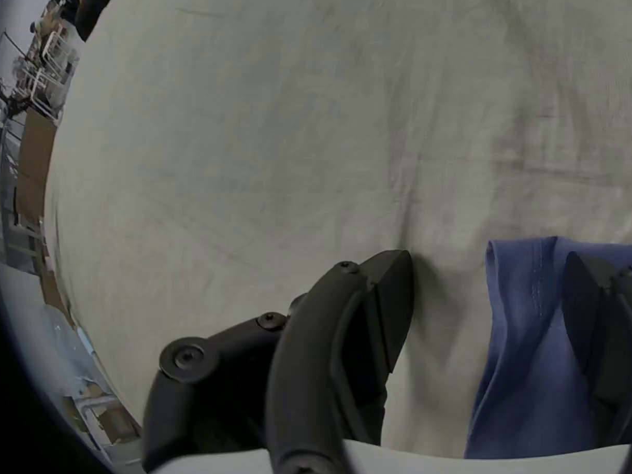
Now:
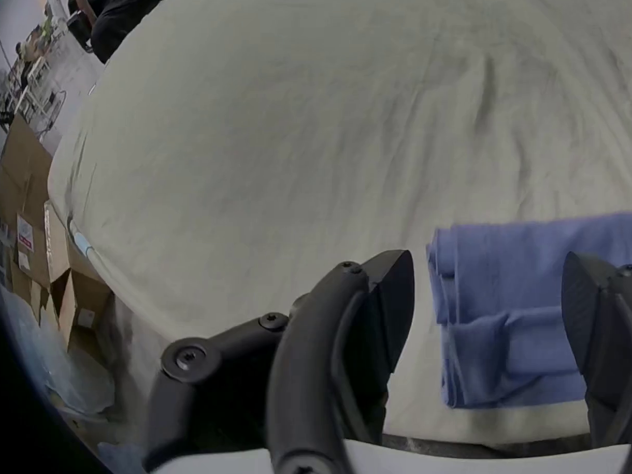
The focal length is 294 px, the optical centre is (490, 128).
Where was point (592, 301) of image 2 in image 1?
on the gripper
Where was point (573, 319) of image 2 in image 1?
on the gripper
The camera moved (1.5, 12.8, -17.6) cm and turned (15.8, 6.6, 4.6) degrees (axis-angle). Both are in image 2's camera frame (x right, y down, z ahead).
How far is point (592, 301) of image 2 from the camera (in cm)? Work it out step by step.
In image 1: it moves with the camera, so can't triangulate
Depth ≈ 7.3 cm
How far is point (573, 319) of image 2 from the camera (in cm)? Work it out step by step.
In image 1: it moves with the camera, so can't triangulate
Depth ≈ 8.2 cm
